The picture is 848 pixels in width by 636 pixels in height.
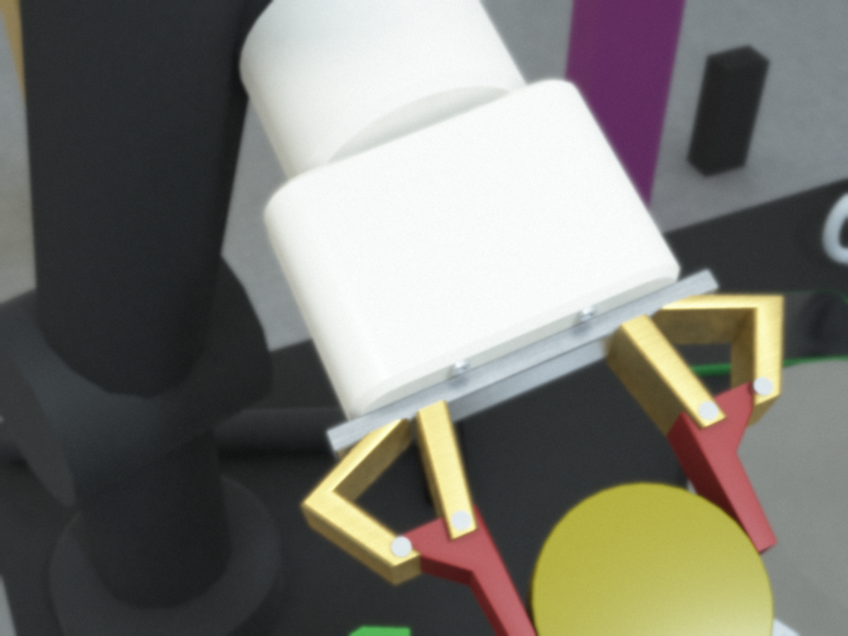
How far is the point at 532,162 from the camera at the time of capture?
11.72 inches

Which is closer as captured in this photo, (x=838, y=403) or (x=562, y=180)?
(x=562, y=180)

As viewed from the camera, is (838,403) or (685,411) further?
(838,403)

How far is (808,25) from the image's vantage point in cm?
259.1

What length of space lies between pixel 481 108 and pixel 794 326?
545 millimetres

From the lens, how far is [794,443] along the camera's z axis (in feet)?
2.353

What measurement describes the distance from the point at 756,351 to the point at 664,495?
0.141 feet

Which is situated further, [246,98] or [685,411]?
[246,98]

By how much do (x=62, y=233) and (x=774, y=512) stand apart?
1.490ft

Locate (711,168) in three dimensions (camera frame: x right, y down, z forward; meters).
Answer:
(0.522, -0.271, 2.142)

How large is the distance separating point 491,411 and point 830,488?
0.206 meters

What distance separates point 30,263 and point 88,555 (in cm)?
143.4

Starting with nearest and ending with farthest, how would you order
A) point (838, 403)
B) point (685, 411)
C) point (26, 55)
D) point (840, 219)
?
point (685, 411)
point (26, 55)
point (838, 403)
point (840, 219)

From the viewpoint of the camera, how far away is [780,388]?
0.283m

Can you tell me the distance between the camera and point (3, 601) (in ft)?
4.808

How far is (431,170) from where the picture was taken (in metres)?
0.297

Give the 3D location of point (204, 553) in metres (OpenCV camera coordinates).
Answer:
(-0.108, 0.116, 0.581)

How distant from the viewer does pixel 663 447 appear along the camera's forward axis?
2.367 feet

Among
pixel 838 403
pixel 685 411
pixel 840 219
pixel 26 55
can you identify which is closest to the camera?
pixel 685 411

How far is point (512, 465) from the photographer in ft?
2.326

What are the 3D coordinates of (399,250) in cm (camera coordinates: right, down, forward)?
(-0.6, -1.7, 28.9)

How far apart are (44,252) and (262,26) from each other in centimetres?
14.8

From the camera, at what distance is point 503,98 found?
0.305 metres
